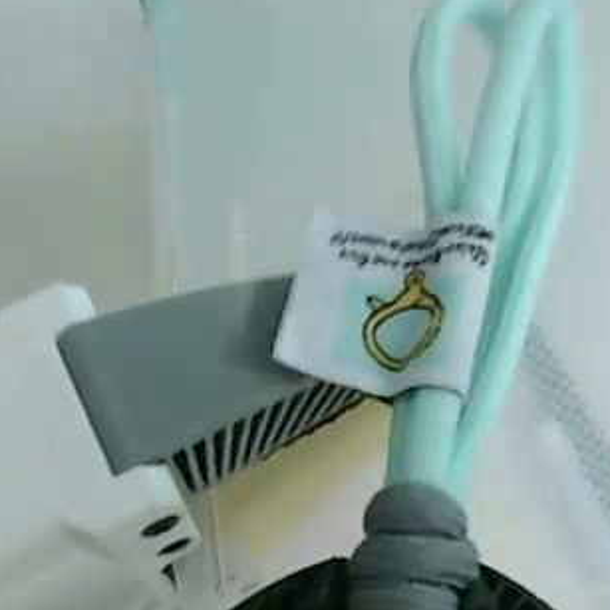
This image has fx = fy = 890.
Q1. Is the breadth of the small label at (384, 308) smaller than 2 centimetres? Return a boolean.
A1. False

